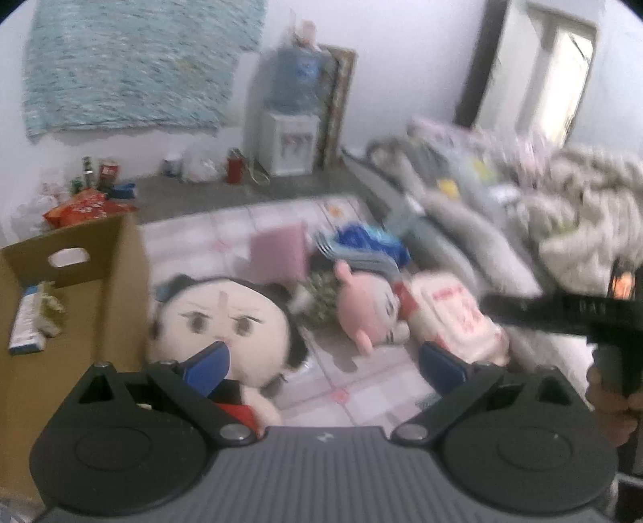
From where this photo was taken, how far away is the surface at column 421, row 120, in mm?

Around 1533 mm.

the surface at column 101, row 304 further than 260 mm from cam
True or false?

True.

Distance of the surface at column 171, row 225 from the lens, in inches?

Around 21.0 in.

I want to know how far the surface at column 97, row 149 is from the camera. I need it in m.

Around 1.240 m.

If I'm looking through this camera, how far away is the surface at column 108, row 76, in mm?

Around 987 mm.

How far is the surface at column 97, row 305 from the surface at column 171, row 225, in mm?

Around 223 mm.

